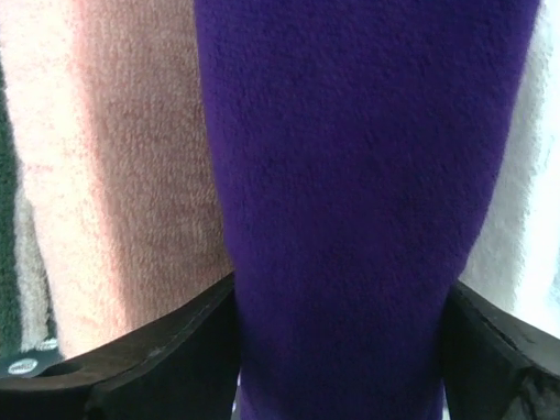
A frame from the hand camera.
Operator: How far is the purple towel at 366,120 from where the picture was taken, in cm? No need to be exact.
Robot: I'd estimate 9 centimetres.
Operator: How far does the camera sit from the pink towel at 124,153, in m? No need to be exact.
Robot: About 0.13 metres.
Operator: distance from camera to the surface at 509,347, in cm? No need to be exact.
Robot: The camera is 8 centimetres from the surface at 509,347.
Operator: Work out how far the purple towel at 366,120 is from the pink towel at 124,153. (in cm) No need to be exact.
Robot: They're about 7 centimetres apart.
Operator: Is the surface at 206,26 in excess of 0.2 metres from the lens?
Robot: No.
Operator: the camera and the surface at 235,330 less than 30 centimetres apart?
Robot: Yes.
